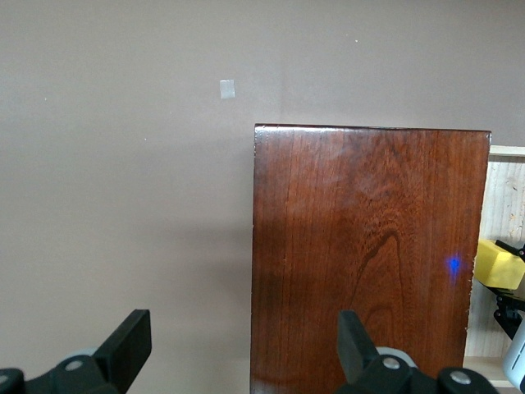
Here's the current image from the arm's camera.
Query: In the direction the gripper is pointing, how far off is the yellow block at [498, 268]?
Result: approx. 0.237 meters
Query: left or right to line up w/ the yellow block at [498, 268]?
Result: right
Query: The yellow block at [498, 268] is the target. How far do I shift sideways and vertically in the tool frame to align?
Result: right by 0.309 meters and down by 0.046 meters
